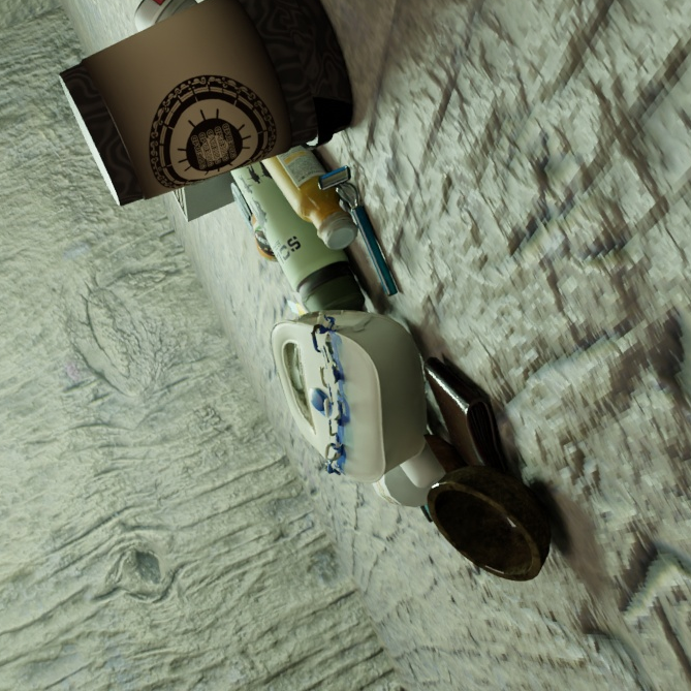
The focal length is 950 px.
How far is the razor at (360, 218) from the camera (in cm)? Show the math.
Edges: (337, 169), (388, 297)
Real size across the view ~ 14.2 cm
Size in the image = sqrt((388 - 337)**2 + (297 - 169)**2) = 138 px
Distance from the camera = focal length * real size / size in the image = 950 * 14.2 / 138 = 97.8 cm
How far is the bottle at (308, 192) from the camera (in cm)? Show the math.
Edges: (284, 153), (346, 248)
Real size across the view ~ 12.6 cm
Size in the image = sqrt((346 - 284)**2 + (248 - 153)**2) = 113 px
Distance from the camera = focal length * real size / size in the image = 950 * 12.6 / 113 = 105.9 cm
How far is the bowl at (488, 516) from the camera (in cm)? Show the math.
Edges: (445, 475), (540, 571)
Real size across the view ~ 12.5 cm
Size in the image = sqrt((540 - 445)**2 + (571 - 475)**2) = 135 px
Distance from the camera = focal length * real size / size in the image = 950 * 12.5 / 135 = 88.0 cm
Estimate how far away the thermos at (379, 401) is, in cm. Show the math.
Edges: (384, 317), (415, 486)
Real size across the view ~ 20.6 cm
Size in the image = sqrt((415 - 384)**2 + (486 - 317)**2) = 172 px
Distance from the camera = focal length * real size / size in the image = 950 * 20.6 / 172 = 113.8 cm
